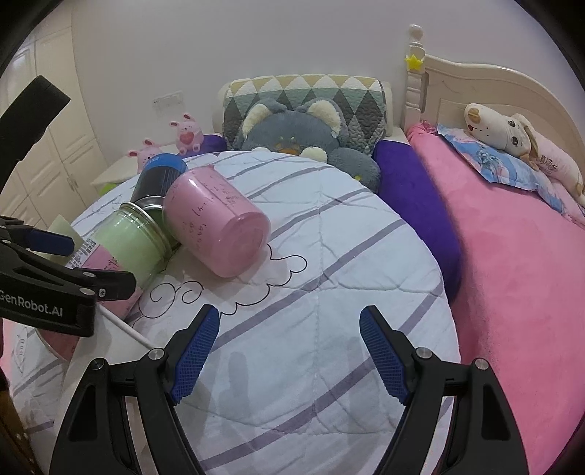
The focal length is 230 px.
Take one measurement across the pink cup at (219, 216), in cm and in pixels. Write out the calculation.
True span ≈ 5.4 cm
Edge pixels: (188, 250), (241, 193)
Span in the image = √((241 − 188)² + (250 − 193)²) = 78 px
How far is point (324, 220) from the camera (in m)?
0.199
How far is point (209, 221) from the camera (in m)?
0.135
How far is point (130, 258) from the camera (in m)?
0.135
